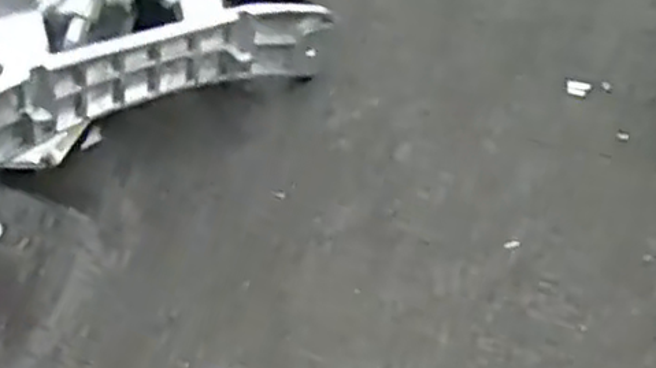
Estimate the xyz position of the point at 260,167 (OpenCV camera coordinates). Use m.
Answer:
(-0.025, -0.006, 0.356)

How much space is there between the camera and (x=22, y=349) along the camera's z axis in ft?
1.04

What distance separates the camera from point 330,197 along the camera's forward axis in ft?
1.14

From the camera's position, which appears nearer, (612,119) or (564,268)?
(564,268)

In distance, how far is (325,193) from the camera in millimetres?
348

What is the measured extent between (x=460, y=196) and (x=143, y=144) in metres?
0.12

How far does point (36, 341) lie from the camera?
0.32 meters

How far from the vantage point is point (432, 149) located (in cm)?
36.0

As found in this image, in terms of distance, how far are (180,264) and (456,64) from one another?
0.14 meters

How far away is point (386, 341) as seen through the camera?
317mm

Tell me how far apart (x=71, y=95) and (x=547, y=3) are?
0.665ft

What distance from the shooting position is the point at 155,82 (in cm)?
32.9

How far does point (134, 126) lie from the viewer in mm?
367

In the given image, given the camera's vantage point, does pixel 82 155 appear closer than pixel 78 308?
No

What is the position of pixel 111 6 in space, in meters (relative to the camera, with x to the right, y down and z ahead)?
(-0.081, -0.067, 0.352)

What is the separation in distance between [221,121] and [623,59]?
0.17 meters

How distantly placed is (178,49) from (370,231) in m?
0.09

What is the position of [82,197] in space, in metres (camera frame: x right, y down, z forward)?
(-0.091, 0.005, 0.349)

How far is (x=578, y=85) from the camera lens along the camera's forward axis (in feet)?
1.23

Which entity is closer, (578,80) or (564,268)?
(564,268)

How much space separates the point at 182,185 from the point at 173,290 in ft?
0.15
